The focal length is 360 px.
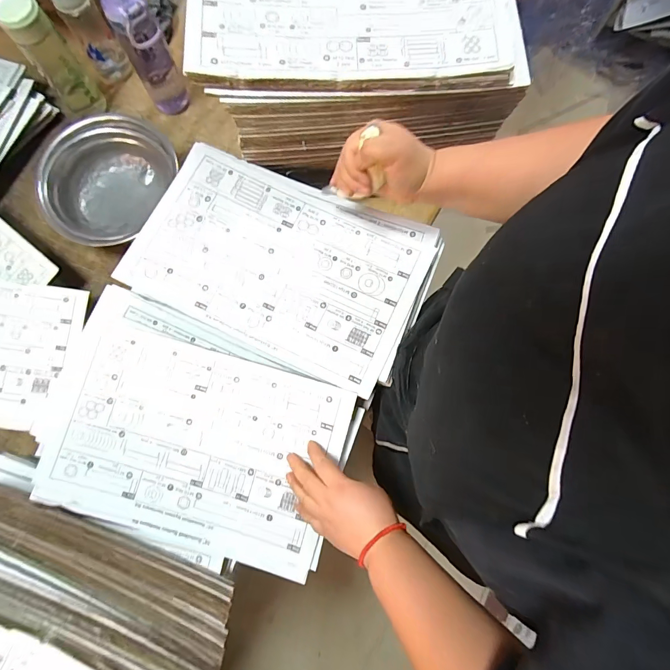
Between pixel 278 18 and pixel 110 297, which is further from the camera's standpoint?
pixel 110 297

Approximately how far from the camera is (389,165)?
0.369 m

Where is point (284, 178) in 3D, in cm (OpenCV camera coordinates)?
(-7.9, -24.1, 55.4)

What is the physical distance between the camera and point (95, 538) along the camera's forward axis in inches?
18.76

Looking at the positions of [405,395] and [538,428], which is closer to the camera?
[538,428]

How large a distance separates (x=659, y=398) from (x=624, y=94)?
2.253 meters

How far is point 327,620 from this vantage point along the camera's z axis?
1.337m

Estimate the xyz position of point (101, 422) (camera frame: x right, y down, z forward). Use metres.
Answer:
(-0.329, 0.123, 0.500)

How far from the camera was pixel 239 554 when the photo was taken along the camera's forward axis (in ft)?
1.591

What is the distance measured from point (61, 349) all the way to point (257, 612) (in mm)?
1214

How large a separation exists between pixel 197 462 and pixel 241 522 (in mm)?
101

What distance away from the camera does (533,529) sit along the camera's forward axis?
0.559 ft

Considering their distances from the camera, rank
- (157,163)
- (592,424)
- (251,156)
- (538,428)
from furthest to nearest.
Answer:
1. (157,163)
2. (251,156)
3. (538,428)
4. (592,424)

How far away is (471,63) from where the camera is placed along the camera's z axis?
1.454 ft

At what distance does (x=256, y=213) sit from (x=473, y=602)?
0.534 metres

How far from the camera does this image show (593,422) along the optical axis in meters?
0.169

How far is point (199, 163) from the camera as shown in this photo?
0.543m

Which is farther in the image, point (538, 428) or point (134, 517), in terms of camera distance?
point (134, 517)

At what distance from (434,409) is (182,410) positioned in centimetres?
38.1

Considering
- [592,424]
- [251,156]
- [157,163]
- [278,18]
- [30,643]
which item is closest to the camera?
[592,424]

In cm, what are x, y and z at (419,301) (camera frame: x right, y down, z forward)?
(11.8, -4.7, 50.7)

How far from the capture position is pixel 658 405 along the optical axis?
0.153 m

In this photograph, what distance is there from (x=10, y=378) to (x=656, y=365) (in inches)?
31.61
